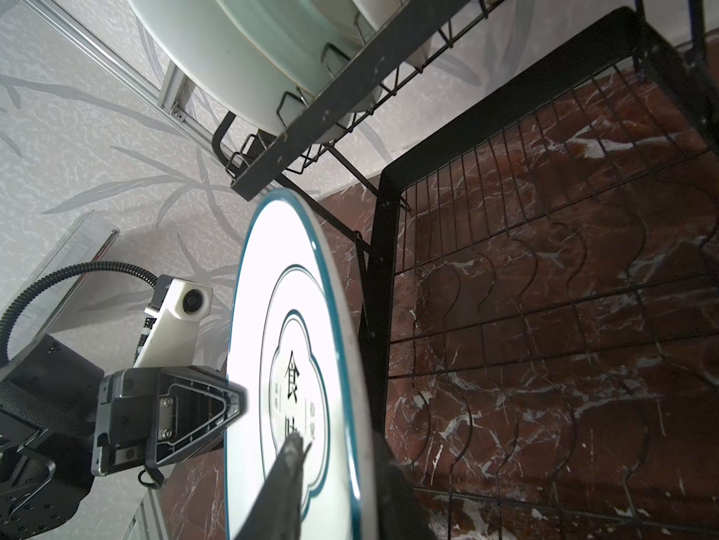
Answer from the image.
Who is nearer to the camera, the surface at x=418, y=245 or the surface at x=250, y=408? Answer: surface at x=250, y=408
What's the distance from my viewpoint to the surface at x=607, y=153 in centimeters? Digits only. Answer: 31.8
I want to know how far the surface at x=587, y=474 is from the camera. (in centimeters) Digits only. Answer: 21.7
How far off is the surface at x=397, y=31 from whoever took this picture in centimeters? Digits only. Answer: 14.3
